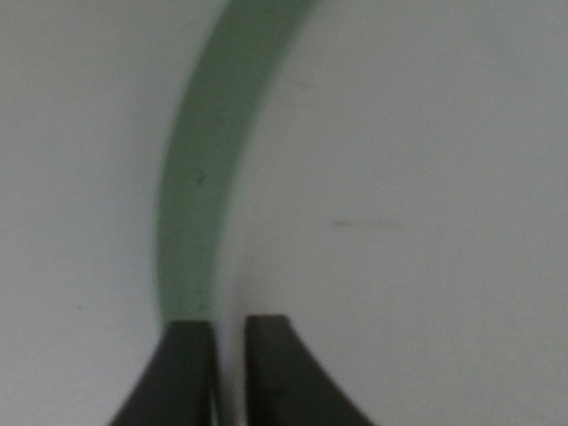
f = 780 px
### How far back from the lens is the green bowl at pixel (210, 135)? [metres] Number only.
0.16

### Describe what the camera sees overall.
This is a dim, blurry close-up of a pale surface crossed by a wide coloured band. Two dark gripper fingers reach in from the bottom edge, with a thin pale edge between them. There are a few faint marks on the pale areas.

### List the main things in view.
Dark gripper fingers, a green band, pale surfaces

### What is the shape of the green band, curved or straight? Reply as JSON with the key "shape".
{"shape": "curved"}

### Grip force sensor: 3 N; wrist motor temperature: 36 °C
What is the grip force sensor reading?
The grip force sensor reads 3 N.

### Give the depth of the white bowl at pixel (473, 187) relative to the camera. [metres] Number only.
0.16

